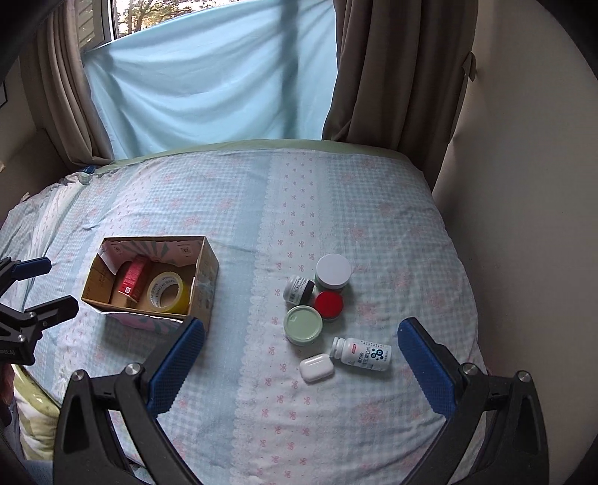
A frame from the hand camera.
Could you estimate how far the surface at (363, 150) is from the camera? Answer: 0.747 m.
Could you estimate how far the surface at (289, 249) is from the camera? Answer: 0.522 m.
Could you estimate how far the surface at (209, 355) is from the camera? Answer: 0.391 m.
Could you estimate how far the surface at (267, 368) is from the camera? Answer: 0.381 m.
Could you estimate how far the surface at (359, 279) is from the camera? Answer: 0.478 m.
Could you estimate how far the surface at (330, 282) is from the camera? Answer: 0.422 m.
